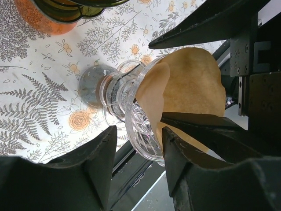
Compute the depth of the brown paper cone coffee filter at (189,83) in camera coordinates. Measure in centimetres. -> 17.4
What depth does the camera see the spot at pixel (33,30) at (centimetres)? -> 26.3
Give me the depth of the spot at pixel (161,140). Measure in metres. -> 0.149
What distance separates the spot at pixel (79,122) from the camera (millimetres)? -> 329
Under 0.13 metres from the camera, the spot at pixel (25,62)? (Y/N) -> N.
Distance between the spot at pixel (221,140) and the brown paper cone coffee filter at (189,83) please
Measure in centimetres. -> 7.6
